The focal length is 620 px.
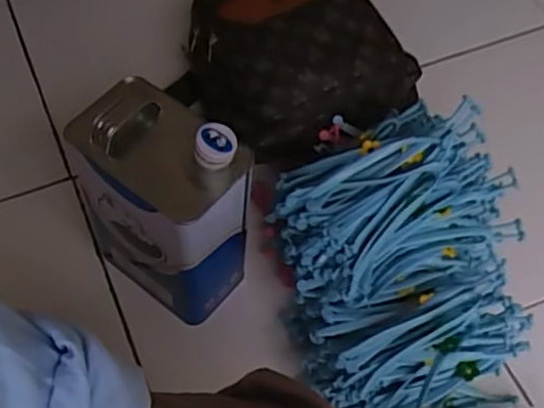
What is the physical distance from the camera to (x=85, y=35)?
3.150 ft

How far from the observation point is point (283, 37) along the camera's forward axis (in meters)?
0.767

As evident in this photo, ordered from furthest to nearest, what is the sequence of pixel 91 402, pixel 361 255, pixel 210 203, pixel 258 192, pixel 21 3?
pixel 21 3 > pixel 258 192 > pixel 361 255 > pixel 210 203 > pixel 91 402

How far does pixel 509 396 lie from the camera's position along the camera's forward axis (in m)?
0.706

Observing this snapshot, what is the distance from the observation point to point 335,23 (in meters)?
0.778

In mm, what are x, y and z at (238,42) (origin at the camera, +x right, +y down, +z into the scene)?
(-42, -194, 768)

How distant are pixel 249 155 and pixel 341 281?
17.8 centimetres

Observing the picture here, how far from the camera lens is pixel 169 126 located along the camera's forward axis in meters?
0.602

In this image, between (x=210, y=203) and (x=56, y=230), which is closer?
(x=210, y=203)

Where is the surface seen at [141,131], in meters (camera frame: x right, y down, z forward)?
(-0.128, -0.070, 0.603)

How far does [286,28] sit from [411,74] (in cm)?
16.3

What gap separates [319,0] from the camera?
78.9cm

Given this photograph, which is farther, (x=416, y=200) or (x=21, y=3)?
(x=21, y=3)

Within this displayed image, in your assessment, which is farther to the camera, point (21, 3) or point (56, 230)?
point (21, 3)

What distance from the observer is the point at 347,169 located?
0.685 m

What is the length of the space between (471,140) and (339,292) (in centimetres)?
21.0

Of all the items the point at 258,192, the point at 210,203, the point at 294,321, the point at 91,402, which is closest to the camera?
the point at 91,402

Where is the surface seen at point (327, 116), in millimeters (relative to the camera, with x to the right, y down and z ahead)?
(66, -106, 781)

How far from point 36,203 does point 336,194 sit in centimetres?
40.5

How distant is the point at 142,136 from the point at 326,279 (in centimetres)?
25.1

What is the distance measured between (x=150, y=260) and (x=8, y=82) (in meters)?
0.428

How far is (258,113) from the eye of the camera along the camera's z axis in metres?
0.771

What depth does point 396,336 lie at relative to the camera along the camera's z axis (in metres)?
0.649
